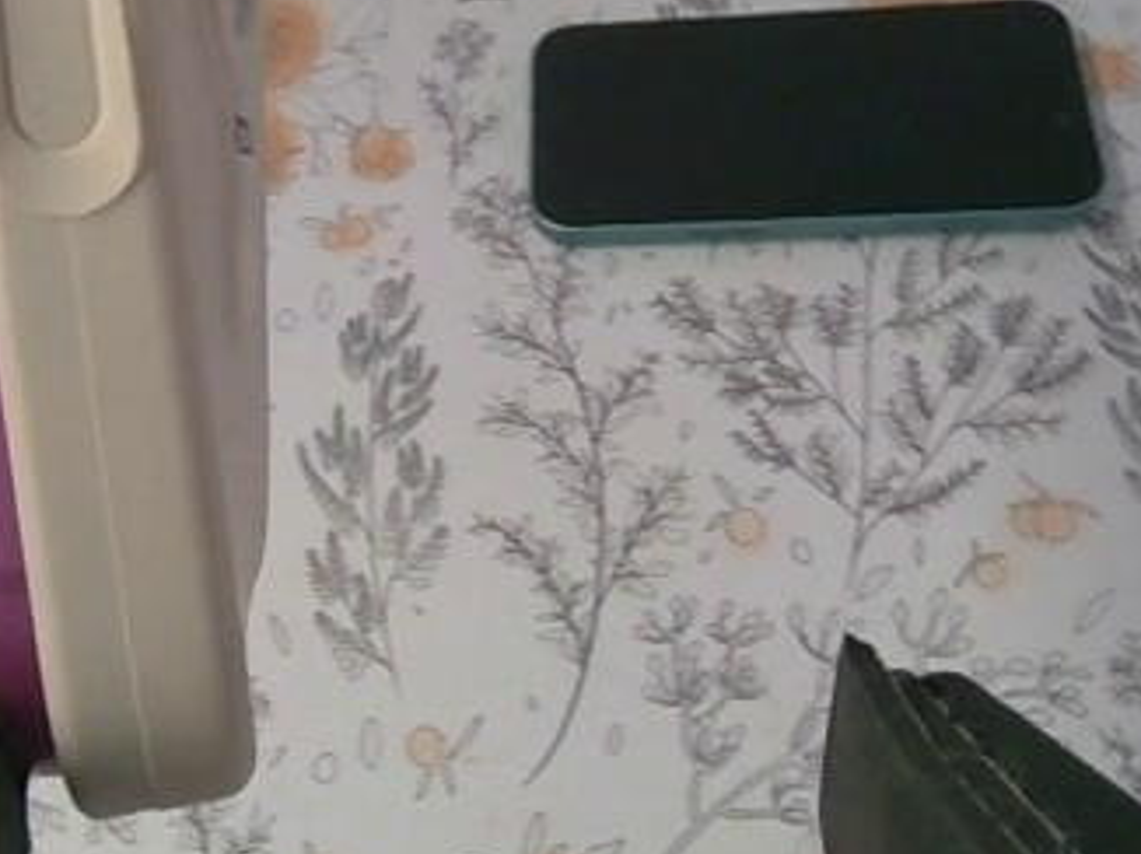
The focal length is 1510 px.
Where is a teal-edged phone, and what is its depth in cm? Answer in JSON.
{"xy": [813, 120], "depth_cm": 40.2}
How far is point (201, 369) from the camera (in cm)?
8.6
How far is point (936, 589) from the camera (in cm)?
34.0
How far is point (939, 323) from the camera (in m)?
0.374
